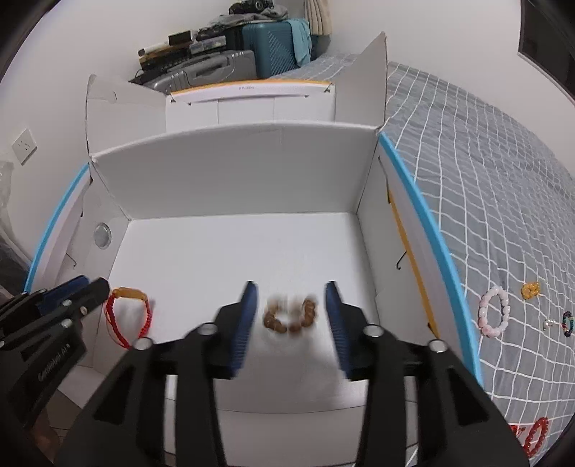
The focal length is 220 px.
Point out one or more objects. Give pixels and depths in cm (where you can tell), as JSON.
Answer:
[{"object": "dark bead ring", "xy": [567, 324]}, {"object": "brown bead bracelet", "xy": [291, 316]}, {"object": "white cardboard box", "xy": [233, 180], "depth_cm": 23.2}, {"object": "gold bead", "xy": [130, 313], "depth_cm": 19.3}, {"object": "grey checked bedspread", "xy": [485, 180]}, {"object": "red bead bracelet", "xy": [536, 436]}]

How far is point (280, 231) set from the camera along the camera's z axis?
261mm

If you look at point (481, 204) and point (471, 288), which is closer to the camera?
point (471, 288)

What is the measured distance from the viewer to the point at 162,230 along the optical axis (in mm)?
260

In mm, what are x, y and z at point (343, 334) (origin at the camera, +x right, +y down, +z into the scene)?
(19, 39, 79)

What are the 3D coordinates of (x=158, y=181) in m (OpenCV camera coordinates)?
(-0.160, -0.063, 0.222)

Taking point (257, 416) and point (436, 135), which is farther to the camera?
point (436, 135)

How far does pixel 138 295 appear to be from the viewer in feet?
0.577

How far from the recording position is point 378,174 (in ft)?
0.645

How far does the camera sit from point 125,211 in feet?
0.833

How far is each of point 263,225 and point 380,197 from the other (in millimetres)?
139

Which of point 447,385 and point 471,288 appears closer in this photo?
point 447,385

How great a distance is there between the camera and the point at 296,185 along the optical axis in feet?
0.794

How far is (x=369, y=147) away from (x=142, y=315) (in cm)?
30.2

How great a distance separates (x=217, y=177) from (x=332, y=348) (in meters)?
0.209

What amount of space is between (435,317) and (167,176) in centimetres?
28.1

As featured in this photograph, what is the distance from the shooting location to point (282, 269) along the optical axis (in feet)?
0.761

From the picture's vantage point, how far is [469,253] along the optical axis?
0.775 feet
